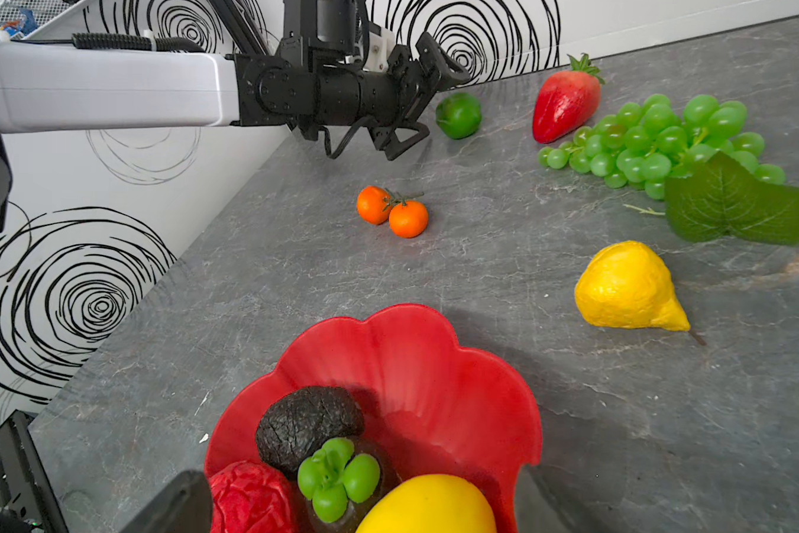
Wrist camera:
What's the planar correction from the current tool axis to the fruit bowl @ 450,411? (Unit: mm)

It's 65 mm to the right and 123 mm down in the gripper's frame.

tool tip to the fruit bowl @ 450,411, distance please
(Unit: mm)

196 mm, roughly.

